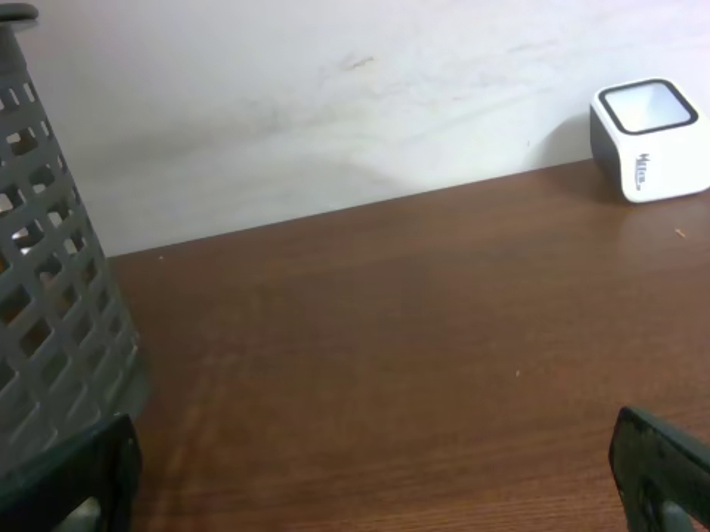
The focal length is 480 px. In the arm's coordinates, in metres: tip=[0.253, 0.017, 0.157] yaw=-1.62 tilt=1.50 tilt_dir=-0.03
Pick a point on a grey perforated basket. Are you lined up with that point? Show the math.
Grey perforated basket: pixel (24, 364)
Going straight down, the gripper lands: below the image
Gap right in the image ≈ -0.213 m
Gap up in the image ≈ 0.132 m
Image right, in the arm's axes = (cos(yaw), sin(yaw)) = (cos(-1.62), sin(-1.62)) = (-0.049, -0.999)
Image up, in the arm's axes = (-sin(yaw), cos(yaw)) = (0.999, -0.049)
Move = gap right × image right + gap up × image up = -0.213 × (-0.049, -0.999) + 0.132 × (0.999, -0.049) = (0.142, 0.206) m
New position = tip + move = (0.253, 0.017) + (0.142, 0.206) = (0.395, 0.223) m
Length of the move = √(0.142² + 0.206²) = 0.250 m
Lined up (within 0.02 m)? 0.250 ≥ 0.02, so no
